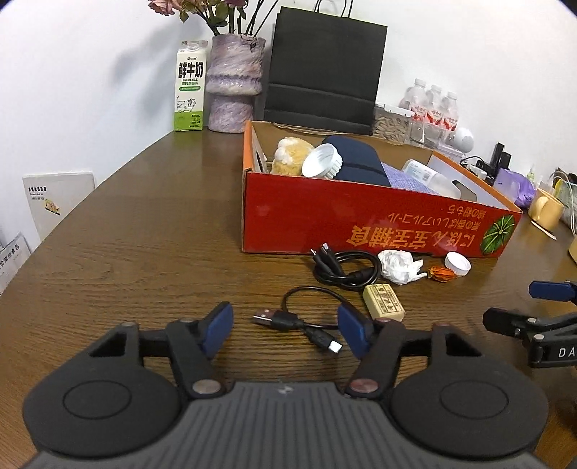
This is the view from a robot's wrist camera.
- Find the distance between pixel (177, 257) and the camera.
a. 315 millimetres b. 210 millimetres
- b. 210 millimetres
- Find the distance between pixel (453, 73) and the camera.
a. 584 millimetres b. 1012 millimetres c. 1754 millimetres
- a. 584 millimetres
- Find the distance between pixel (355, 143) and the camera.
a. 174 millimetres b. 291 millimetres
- b. 291 millimetres
